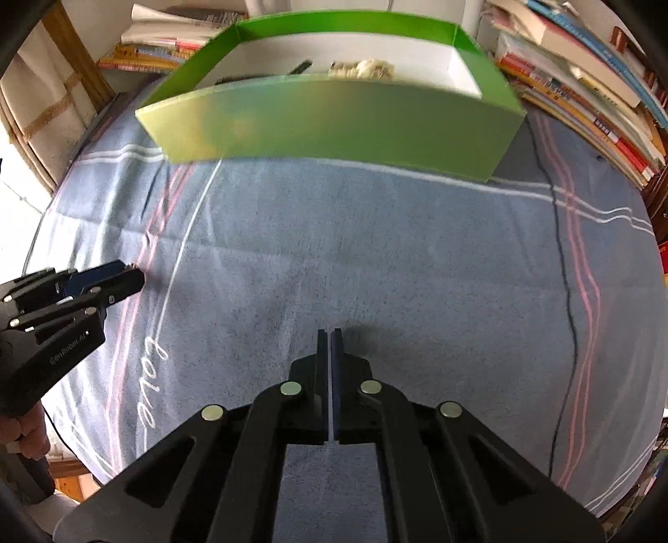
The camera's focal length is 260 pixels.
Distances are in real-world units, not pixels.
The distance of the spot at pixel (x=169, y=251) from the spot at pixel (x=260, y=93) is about five inches.
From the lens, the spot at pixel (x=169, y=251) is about seven inches away.
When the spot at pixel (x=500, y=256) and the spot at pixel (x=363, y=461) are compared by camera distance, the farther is the spot at pixel (x=500, y=256).
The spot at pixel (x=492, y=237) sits six inches from the camera.
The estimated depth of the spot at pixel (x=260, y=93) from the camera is five inches.
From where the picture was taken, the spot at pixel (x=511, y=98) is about four inches away.
